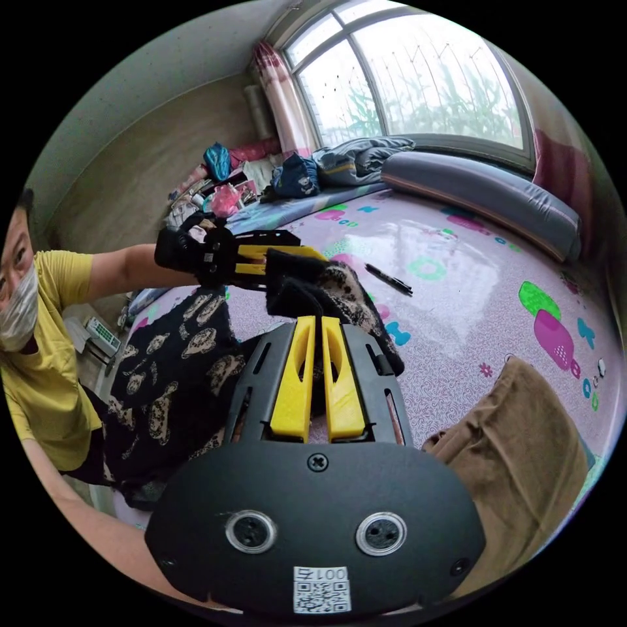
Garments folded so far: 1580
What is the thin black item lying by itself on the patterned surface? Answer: A pen
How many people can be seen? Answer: Just one
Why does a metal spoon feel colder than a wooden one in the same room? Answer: Metal conducts heat away from your hand faster than wood does.
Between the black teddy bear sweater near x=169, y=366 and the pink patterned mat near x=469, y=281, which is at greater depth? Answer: The black teddy bear sweater
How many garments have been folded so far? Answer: 1580 garments
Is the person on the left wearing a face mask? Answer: Yes, the person has a mask over the lower part of their face.
